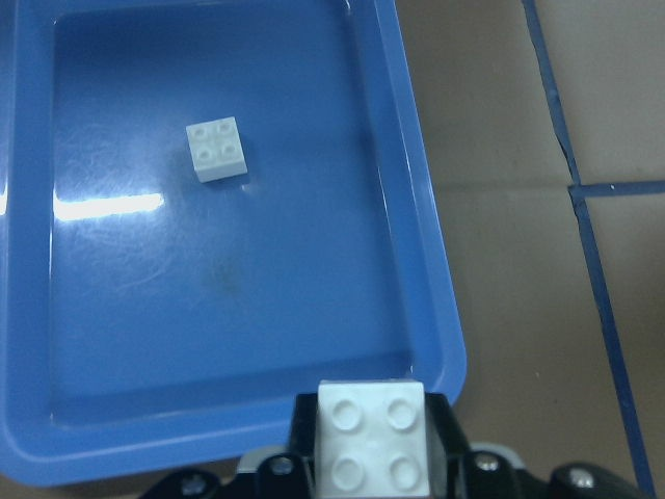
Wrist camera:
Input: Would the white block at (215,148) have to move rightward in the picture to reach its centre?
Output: yes
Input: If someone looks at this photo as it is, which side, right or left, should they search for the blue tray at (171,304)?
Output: left
